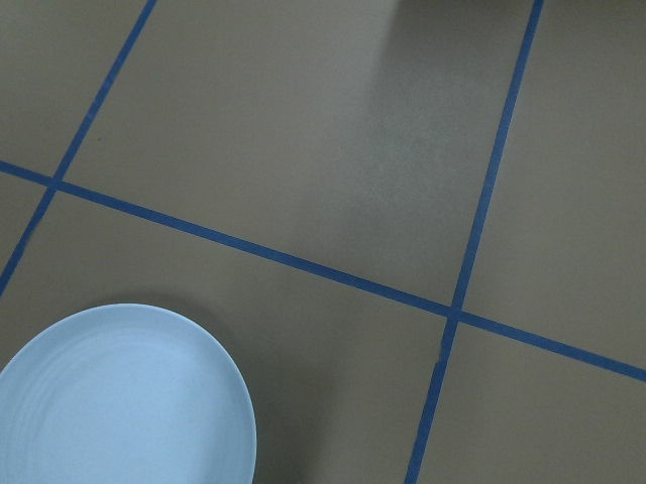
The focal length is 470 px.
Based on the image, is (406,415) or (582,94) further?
(582,94)

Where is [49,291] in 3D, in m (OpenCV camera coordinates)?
(-0.253, 0.048, 0.431)

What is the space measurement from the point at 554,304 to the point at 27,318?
0.479 m

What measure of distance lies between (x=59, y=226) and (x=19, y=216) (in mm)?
41

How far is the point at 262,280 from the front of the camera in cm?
43.2

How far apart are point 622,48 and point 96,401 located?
0.623 meters

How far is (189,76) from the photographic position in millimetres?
488

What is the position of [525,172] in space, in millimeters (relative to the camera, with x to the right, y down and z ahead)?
(197, -66, 457)

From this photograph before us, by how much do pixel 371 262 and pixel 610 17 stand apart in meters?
0.379

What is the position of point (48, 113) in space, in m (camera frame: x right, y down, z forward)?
(-0.283, -0.131, 0.478)

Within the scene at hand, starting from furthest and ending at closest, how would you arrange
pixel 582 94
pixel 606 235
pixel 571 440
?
pixel 582 94 > pixel 606 235 > pixel 571 440

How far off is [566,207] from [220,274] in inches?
13.20

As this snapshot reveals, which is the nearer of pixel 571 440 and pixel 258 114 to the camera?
pixel 571 440

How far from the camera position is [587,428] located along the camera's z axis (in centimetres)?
39.6

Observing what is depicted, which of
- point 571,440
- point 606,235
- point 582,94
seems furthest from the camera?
point 582,94

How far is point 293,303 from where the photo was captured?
426 mm

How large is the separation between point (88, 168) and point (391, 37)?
340 millimetres

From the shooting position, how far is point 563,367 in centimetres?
40.9

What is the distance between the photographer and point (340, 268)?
434mm

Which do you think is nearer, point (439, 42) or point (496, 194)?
point (496, 194)

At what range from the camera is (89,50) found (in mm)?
497

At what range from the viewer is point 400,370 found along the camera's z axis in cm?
41.0

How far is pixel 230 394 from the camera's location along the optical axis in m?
0.395
